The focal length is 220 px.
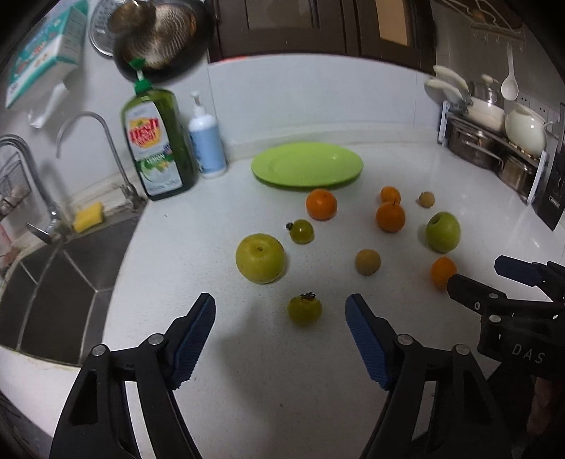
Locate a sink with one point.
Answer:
(53, 279)

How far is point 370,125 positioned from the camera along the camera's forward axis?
1.676 feet

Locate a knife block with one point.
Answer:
(553,191)

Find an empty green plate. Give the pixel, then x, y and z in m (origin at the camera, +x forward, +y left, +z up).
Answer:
[306,165], at (0.423, -0.055, 0.152)

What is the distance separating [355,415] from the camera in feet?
0.382

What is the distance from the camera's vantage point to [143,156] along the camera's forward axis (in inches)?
12.67

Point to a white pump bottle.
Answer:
(207, 141)

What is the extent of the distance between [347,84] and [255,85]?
233mm

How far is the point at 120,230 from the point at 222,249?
1.063 feet

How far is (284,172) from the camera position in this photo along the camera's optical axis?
40.5 cm

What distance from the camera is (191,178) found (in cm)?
40.4

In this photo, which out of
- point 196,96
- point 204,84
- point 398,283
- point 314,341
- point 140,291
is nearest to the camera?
point 314,341

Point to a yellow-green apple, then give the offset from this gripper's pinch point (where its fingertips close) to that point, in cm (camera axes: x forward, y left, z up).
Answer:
[260, 258], offset (6.3, 1.7, 1.8)

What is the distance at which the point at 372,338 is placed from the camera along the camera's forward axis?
0.076m

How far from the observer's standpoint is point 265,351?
0.168 meters

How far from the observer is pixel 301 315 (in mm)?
170

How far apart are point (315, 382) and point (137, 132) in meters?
0.439

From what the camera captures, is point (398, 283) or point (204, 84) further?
point (204, 84)

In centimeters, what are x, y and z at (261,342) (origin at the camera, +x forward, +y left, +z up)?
(17.4, 1.6, -9.0)

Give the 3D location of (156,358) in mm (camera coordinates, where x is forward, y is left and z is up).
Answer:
(61, 45, -43)

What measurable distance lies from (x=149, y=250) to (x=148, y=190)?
0.160 meters

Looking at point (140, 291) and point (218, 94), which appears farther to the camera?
point (218, 94)

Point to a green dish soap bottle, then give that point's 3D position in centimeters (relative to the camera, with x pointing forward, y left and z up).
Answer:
(159, 141), at (31.6, 21.5, 17.6)
